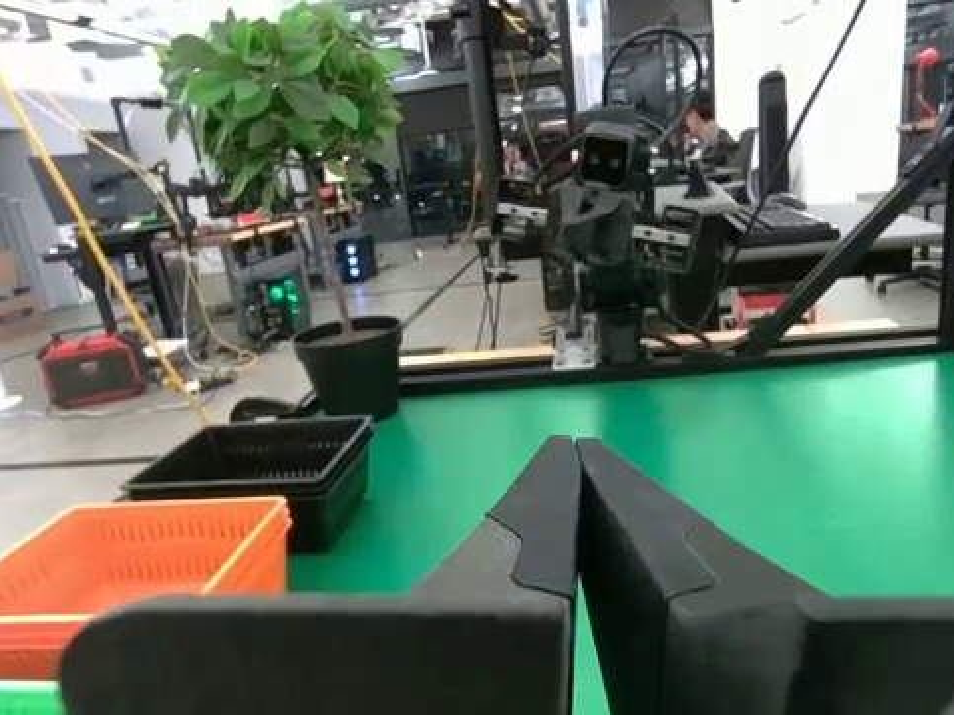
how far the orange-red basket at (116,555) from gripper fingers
16.7in.

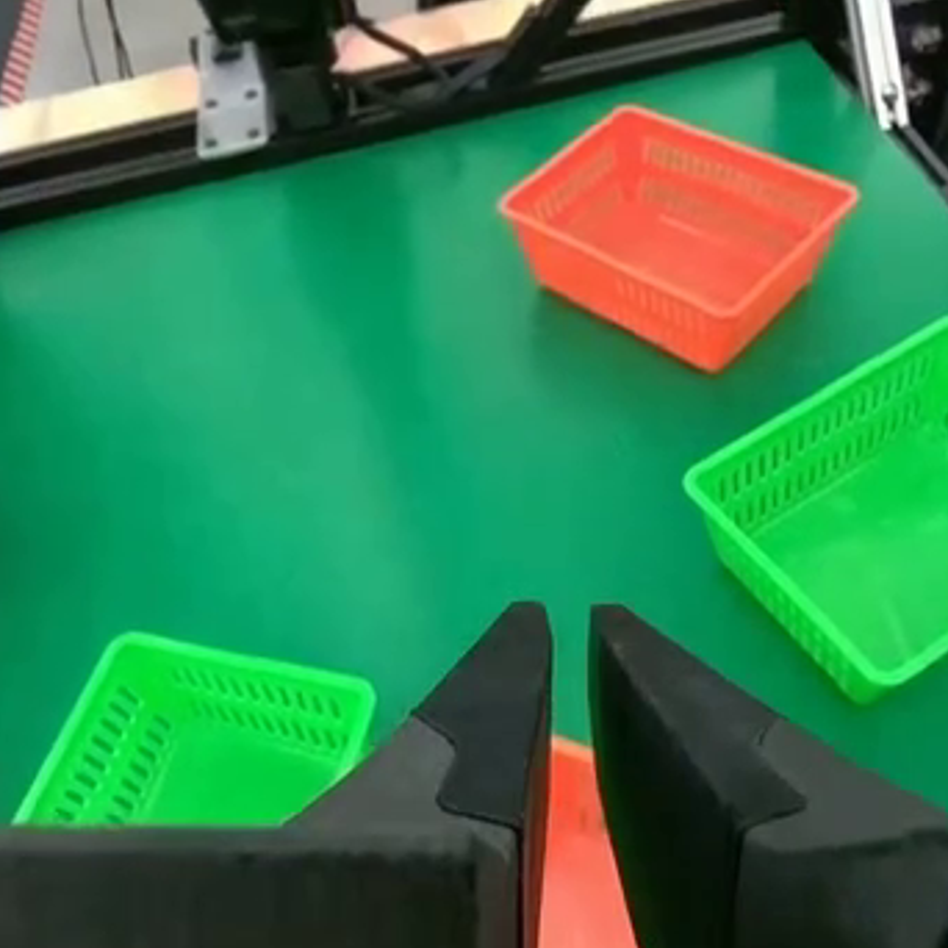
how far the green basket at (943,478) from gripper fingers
14.4in.

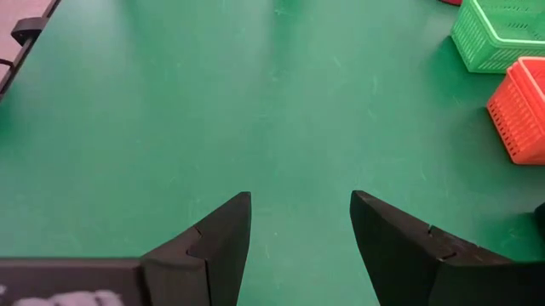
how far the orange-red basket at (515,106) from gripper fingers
13.1in.

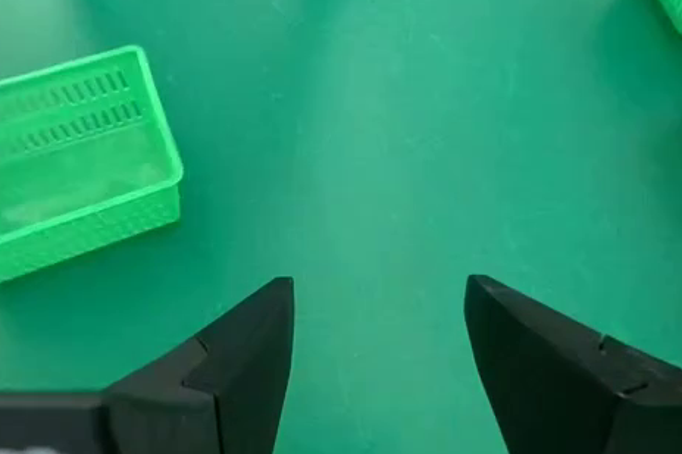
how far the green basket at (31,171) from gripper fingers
11.8in.

